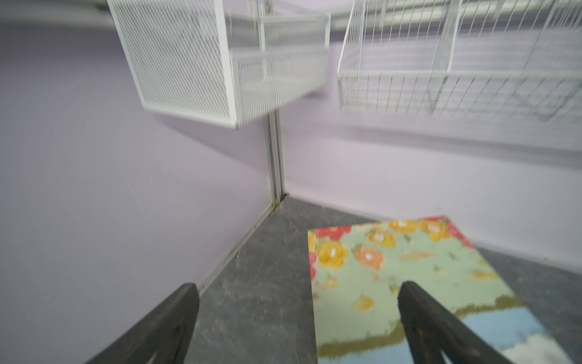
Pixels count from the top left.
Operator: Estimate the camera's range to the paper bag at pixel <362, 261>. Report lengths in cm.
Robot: 25.9 cm
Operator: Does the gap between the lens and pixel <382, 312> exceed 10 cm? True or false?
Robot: true
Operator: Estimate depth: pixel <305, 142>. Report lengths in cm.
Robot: 54.8 cm
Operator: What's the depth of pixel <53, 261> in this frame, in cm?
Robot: 22.3 cm
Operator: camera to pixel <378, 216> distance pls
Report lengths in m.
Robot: 0.498 m
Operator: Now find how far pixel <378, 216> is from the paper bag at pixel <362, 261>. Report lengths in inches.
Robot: 10.6 in
